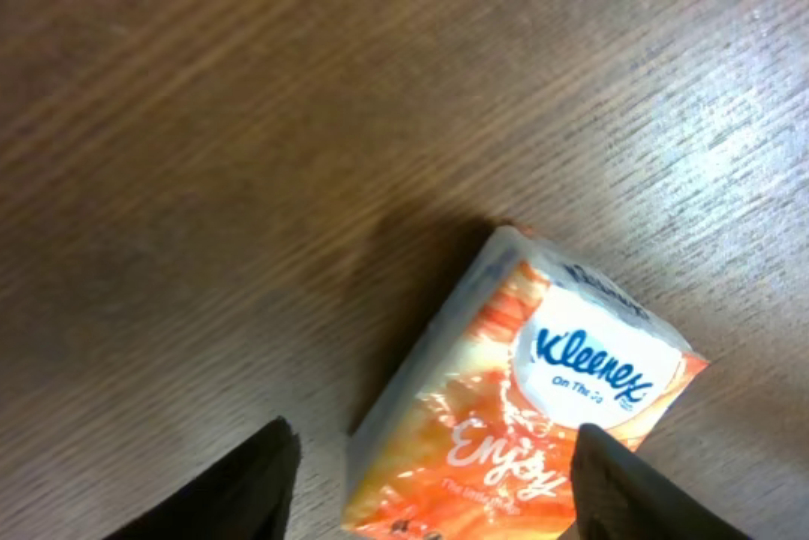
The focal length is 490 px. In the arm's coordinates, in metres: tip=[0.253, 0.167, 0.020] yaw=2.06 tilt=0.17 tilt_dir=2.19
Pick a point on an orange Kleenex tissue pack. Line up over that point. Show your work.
Orange Kleenex tissue pack: at (534, 398)
Going straight down, the gripper lands at: (426, 427)
Error right in the image ~ 0.023 m
Error up in the image ~ 0.006 m
Image right, in the arm's axes = (cos(yaw), sin(yaw)) = (cos(2.06), sin(2.06)) = (-0.470, 0.883)
Image up, in the arm's axes = (-sin(yaw), cos(yaw)) = (-0.883, -0.470)
Move = error right * image right + error up * image up = 0.023 * (-0.470, 0.883) + 0.006 * (-0.883, -0.470) = (-0.016, 0.017) m
Goal = tip + move = (0.253, 0.167) + (-0.016, 0.017) = (0.237, 0.184) m
Length of the move = sqrt((-0.016)**2 + 0.017**2) = 0.023 m
Already lined up (within 0.02 m)? 0.023 >= 0.02, so no
